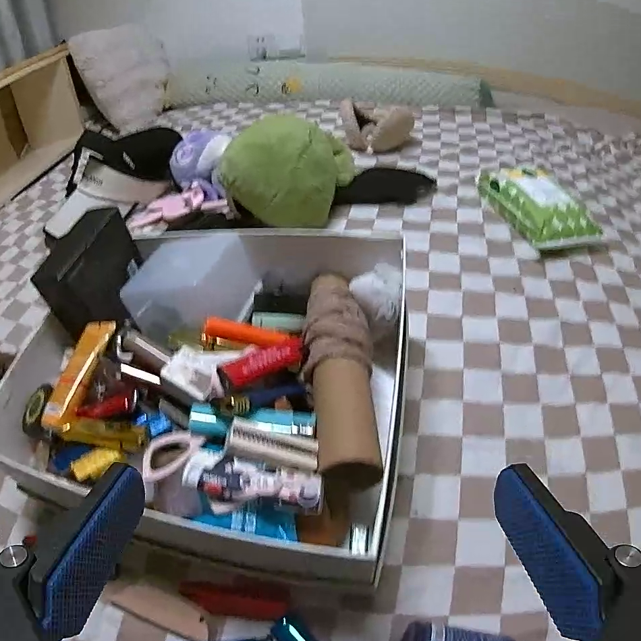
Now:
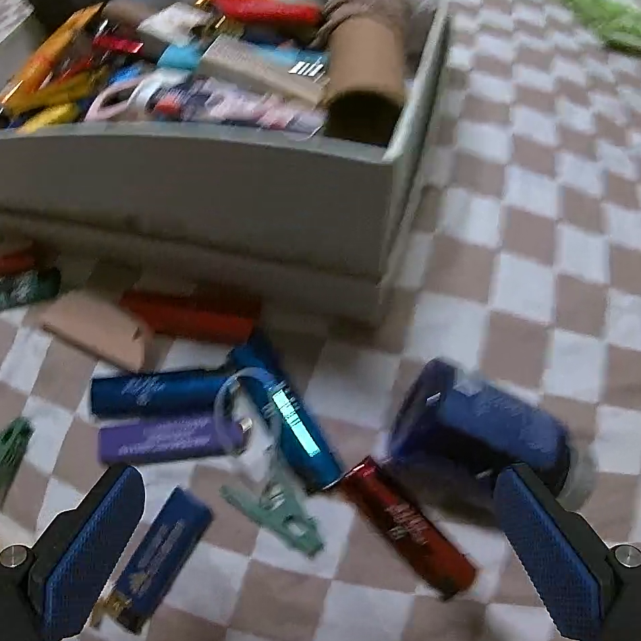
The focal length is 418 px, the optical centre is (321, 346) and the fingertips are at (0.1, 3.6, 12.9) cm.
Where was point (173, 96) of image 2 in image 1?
[215, 480]
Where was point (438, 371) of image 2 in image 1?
[419, 630]
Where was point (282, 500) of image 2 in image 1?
out of view
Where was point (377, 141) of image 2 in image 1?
[357, 490]
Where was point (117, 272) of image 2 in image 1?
[169, 566]
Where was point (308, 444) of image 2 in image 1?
out of view
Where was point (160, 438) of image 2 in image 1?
out of view
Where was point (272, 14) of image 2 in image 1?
[267, 368]
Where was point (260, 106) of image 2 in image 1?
[277, 481]
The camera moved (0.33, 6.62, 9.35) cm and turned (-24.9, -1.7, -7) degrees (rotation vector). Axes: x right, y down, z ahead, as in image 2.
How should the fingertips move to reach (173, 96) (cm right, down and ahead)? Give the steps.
In image 1: (215, 480)
Lens distortion: too large to triangulate
Depth: about 13.5 cm
Right of the camera: about -5.8 cm
Down from the camera: about -9.8 cm
From the fingertips = (right, down, depth) - fingertips = (-5.8, -9.8, 13.5) - (0.1, 3.6, 12.9) = (-5.9, -13.4, 0.6) cm
If I closed now, would that point be between the fingertips? no
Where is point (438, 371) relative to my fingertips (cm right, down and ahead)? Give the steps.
In image 1: (419, 630)
Lens distortion: too large to triangulate
Depth: about 15.9 cm
Right of the camera: about 4.6 cm
Down from the camera: about 1.0 cm
From the fingertips = (right, down, depth) - fingertips = (4.6, 1.0, 15.9) - (0.1, 3.6, 12.9) = (4.5, -2.6, 3.0) cm
If I closed now, would that point be between the fingertips? no
